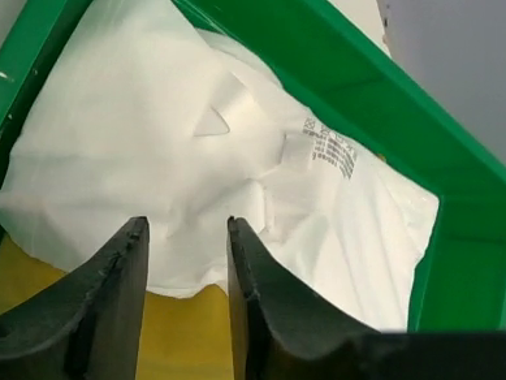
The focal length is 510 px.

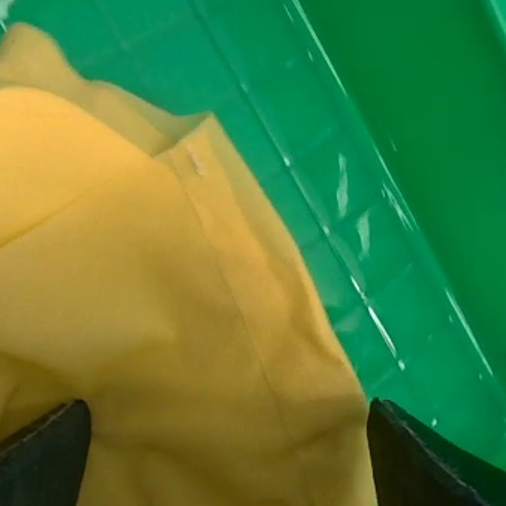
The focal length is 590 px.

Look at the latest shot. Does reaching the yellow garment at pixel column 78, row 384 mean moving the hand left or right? left
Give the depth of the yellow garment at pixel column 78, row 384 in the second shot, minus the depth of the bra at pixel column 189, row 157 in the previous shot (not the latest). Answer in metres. -0.096 metres
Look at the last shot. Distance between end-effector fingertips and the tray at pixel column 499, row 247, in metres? around 0.097 metres
